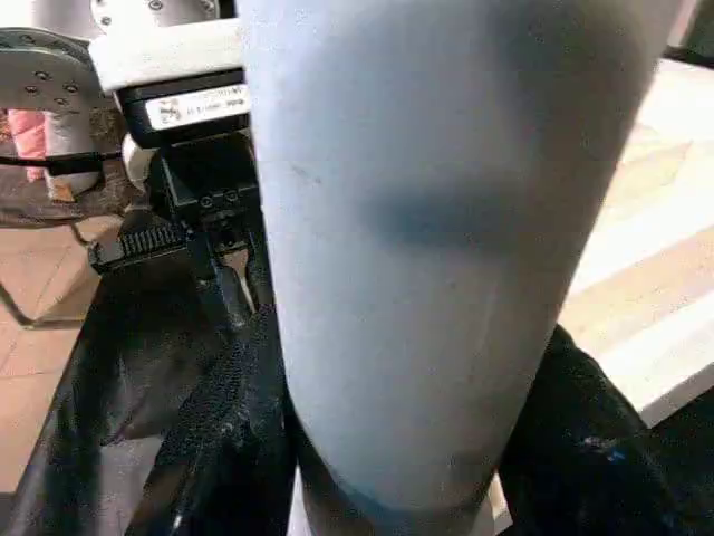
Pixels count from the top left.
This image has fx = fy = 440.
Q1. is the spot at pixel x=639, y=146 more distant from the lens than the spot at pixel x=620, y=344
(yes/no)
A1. Yes

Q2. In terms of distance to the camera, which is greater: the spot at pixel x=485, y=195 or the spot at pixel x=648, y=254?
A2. The spot at pixel x=648, y=254

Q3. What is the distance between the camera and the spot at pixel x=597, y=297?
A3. Around 0.211 m

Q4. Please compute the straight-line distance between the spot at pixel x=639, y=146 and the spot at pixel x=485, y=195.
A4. Around 0.365 m

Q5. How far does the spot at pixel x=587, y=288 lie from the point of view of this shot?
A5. Around 0.215 m

